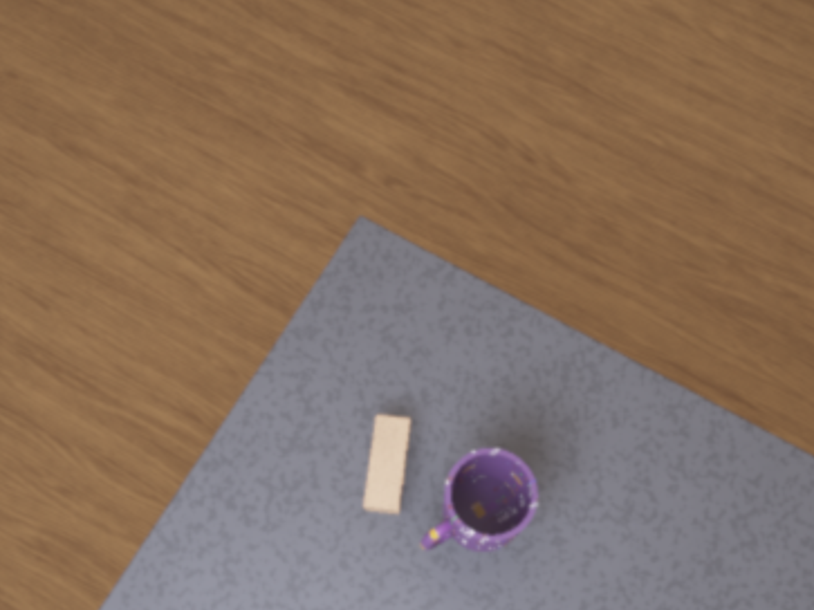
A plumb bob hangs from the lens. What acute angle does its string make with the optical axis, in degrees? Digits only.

21

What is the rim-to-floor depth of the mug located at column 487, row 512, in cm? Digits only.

8.9

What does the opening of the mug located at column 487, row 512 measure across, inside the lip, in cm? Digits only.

6.2

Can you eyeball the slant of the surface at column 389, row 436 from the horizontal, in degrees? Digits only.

0

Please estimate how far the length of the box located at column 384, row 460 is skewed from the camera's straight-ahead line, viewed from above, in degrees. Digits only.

9

